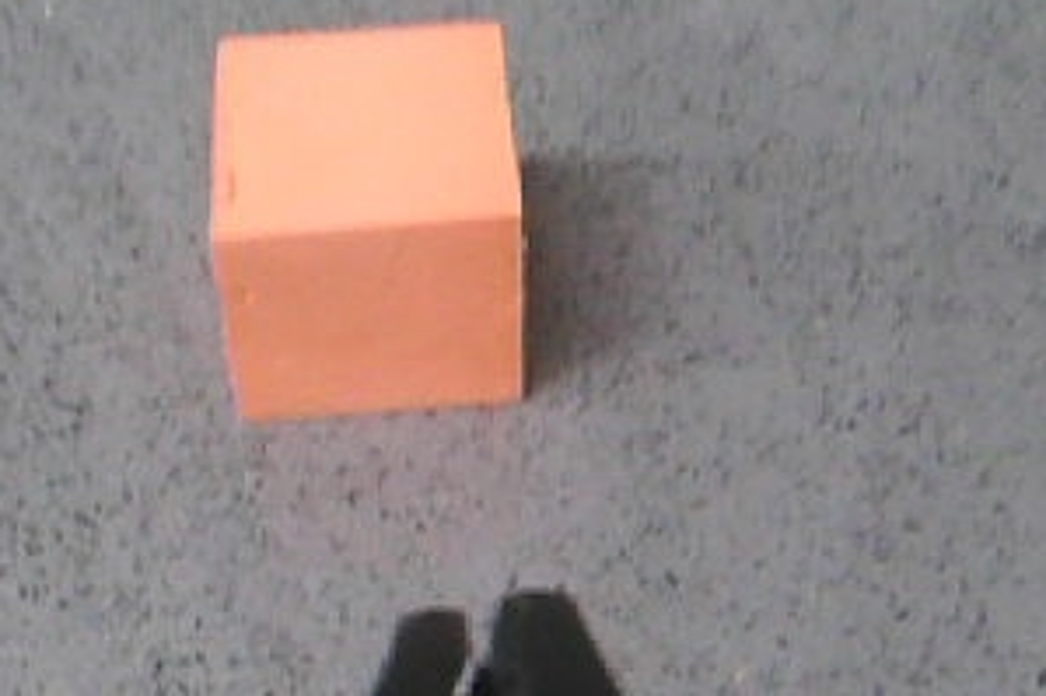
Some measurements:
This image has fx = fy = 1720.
The physical width of the orange block comes out to 2.3 inches.
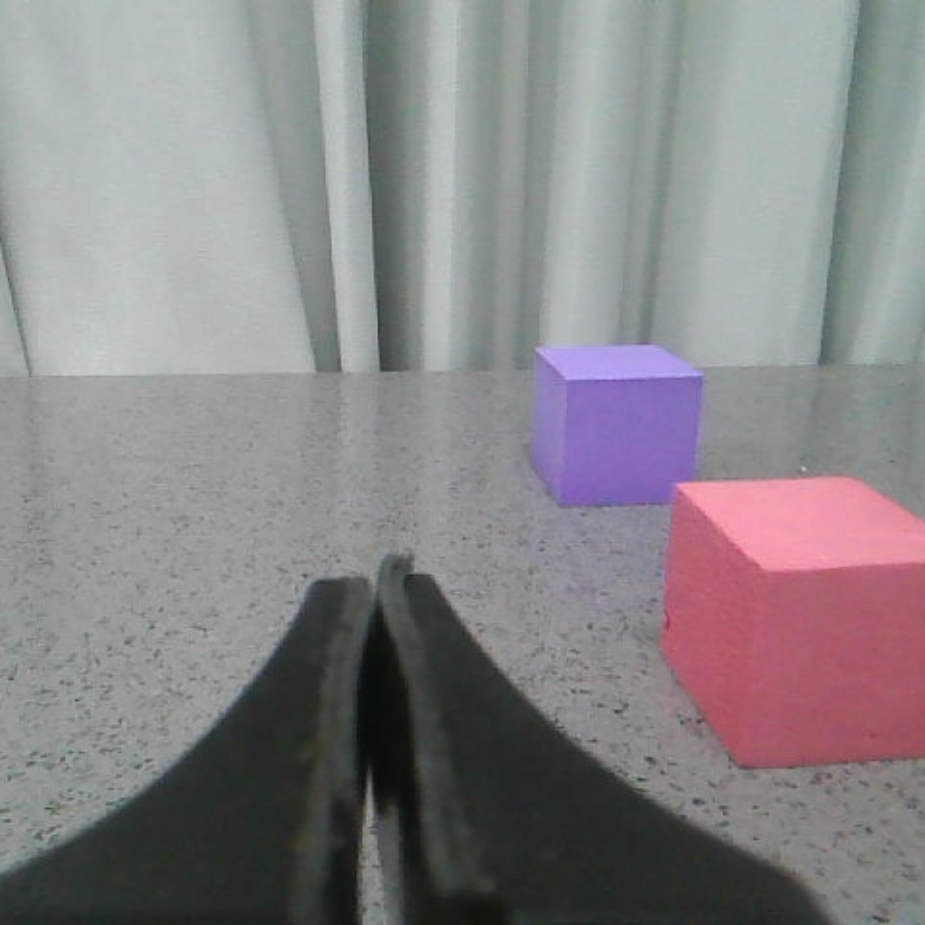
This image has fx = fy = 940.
The physical width of the purple cube comes out to 3.1 inches.
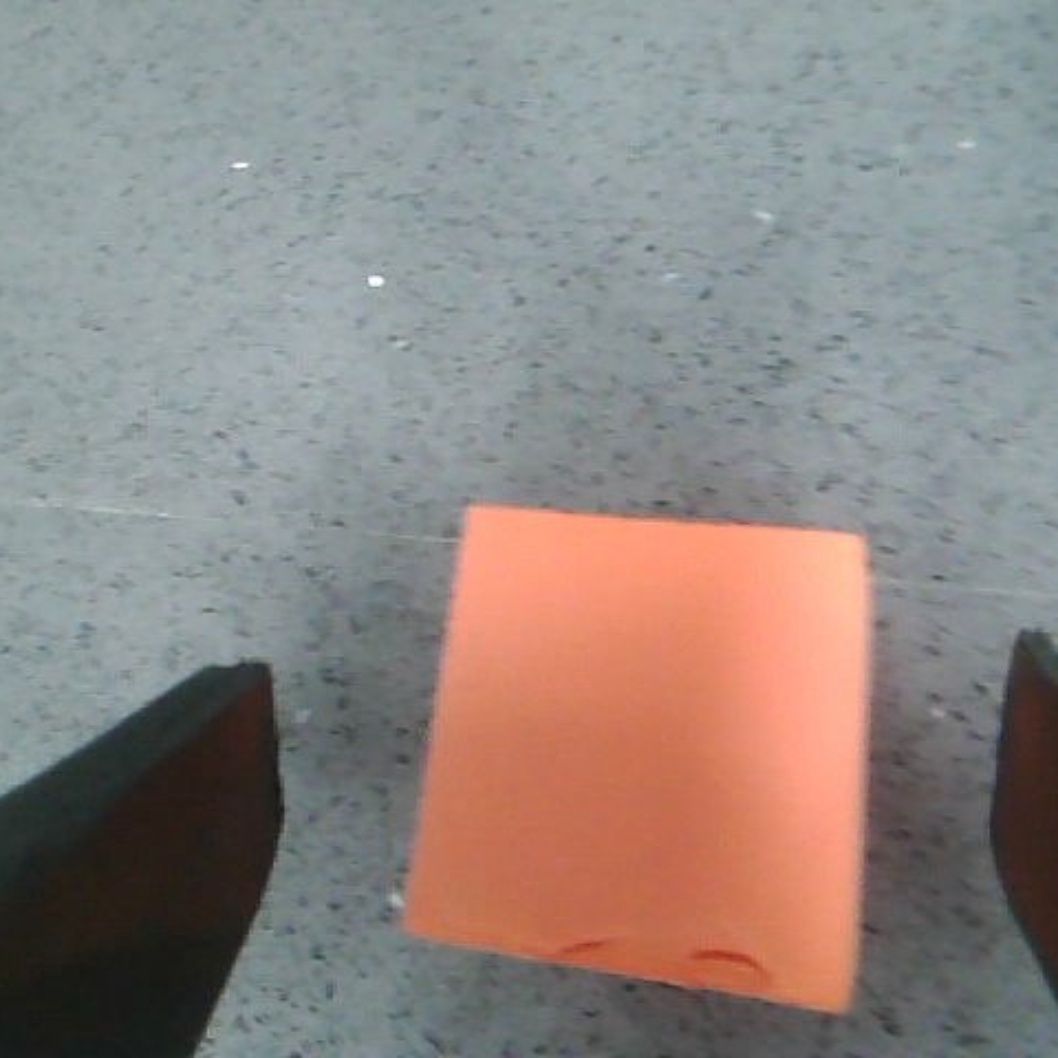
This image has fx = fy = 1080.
The physical width of the orange cube comes out to 2.4 inches.
